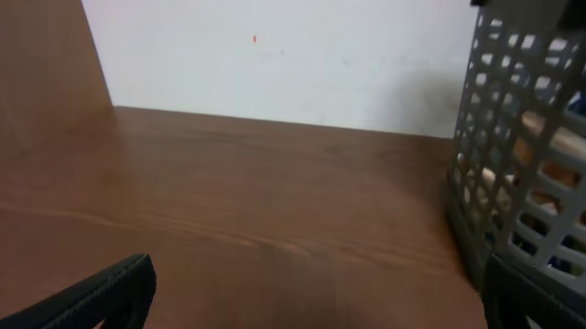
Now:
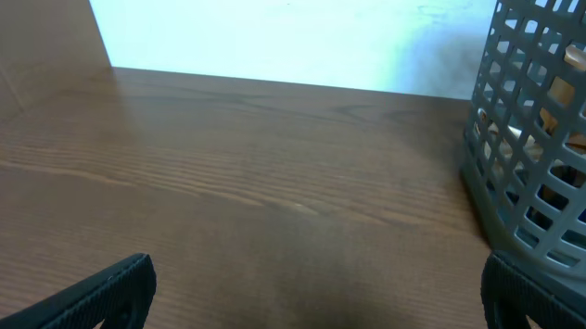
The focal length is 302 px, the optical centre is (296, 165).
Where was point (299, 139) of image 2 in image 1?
[293, 179]
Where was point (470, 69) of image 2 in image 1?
[452, 109]
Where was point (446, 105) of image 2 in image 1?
[431, 143]
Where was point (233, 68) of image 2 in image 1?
[229, 108]
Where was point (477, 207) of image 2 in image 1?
[462, 246]
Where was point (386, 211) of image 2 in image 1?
[375, 252]
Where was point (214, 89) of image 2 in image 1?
[211, 129]
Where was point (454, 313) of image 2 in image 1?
out of view
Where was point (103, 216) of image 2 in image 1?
[102, 259]
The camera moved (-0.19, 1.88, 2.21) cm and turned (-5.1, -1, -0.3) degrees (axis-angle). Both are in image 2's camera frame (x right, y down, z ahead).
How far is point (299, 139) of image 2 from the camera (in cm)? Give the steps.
In image 1: (293, 179)
Lens distortion: small
With the camera's turn undone = (293, 179) rotated by (5.1, 1, 0.3) degrees = (298, 152)
Shift in y = 152 - 139 = 13 px
Pixels from centre = 152 - 165 = -13 px
Depth = (focal length × move down - pixels from centre × move ahead) / shift = (302 × 1.88 - (-13) × 2.21) / 13 = (567.76 - (-28.73)) / 13 = 596.49 / 13 = 45.9 cm
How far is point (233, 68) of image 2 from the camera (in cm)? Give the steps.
In image 1: (229, 108)
Lens distortion: small
With the camera's turn undone = (229, 108) rotated by (5.1, 1, 0.3) degrees = (234, 80)
Shift in y = 80 - 68 = 12 px
Pixels from centre = 80 - 165 = -85 px
Depth = (focal length × move down - pixels from centre × move ahead) / shift = (302 × 1.88 - (-85) × 2.21) / 12 = (567.76 - (-187.85)) / 12 = 755.61 / 12 = 63.0 cm
